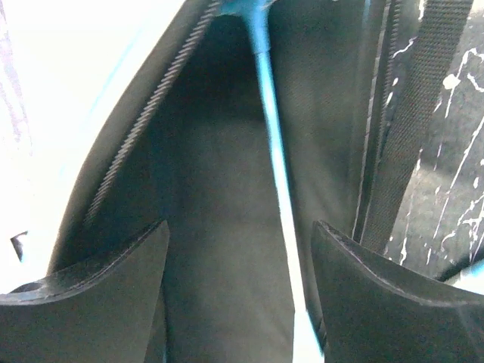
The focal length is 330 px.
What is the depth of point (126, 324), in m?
0.096
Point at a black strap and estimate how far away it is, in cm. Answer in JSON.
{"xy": [427, 48], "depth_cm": 16.5}
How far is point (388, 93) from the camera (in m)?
0.183
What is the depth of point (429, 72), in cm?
16.9
